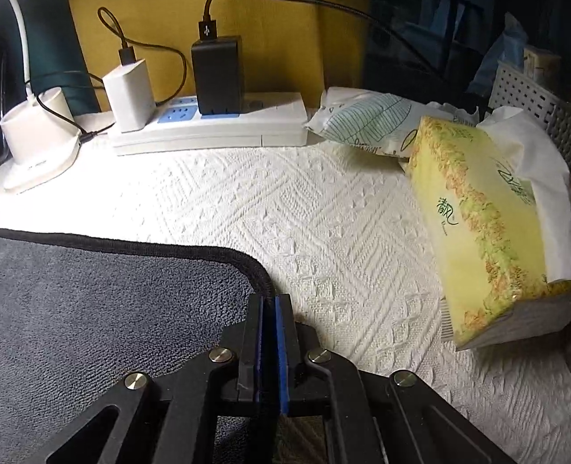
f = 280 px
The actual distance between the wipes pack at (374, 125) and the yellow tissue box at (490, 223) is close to 12.2 centimetres.
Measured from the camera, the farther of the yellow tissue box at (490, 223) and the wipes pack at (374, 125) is the wipes pack.
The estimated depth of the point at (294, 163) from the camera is 22.0 centimetres.
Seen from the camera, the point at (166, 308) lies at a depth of 12.5 centimetres.
